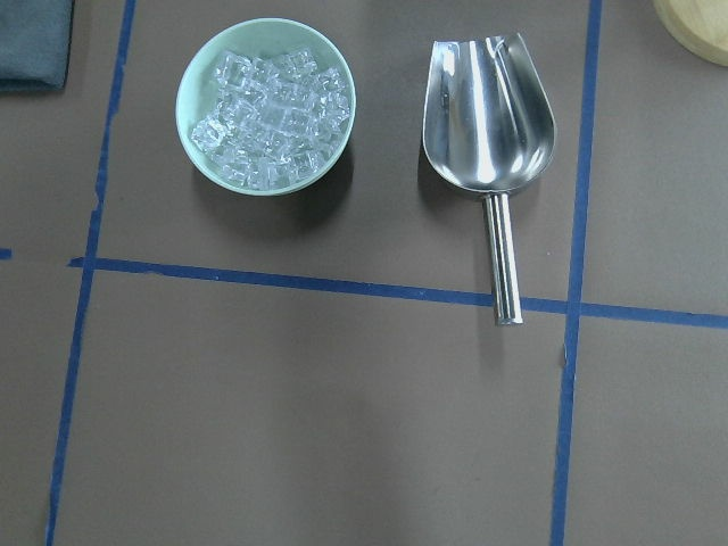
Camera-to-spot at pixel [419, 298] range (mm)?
422
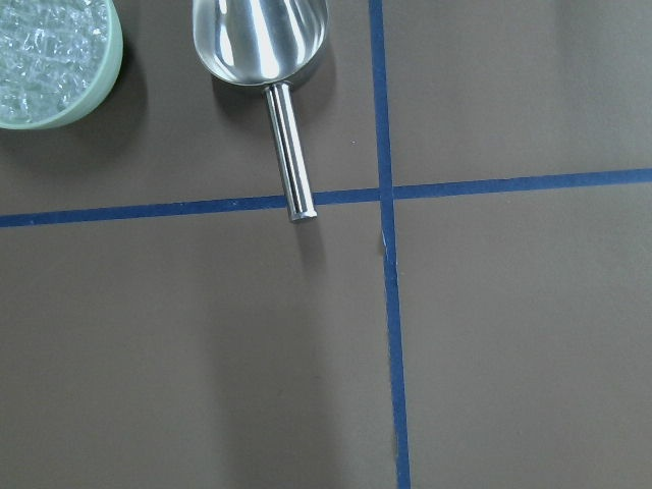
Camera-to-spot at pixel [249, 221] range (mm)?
369
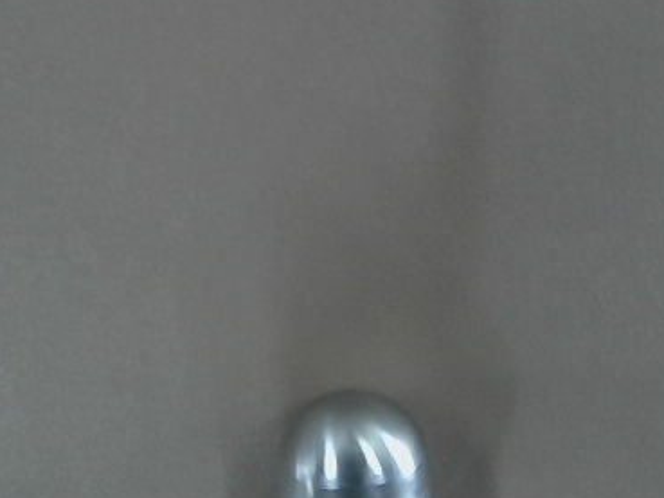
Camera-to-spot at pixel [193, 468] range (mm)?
153
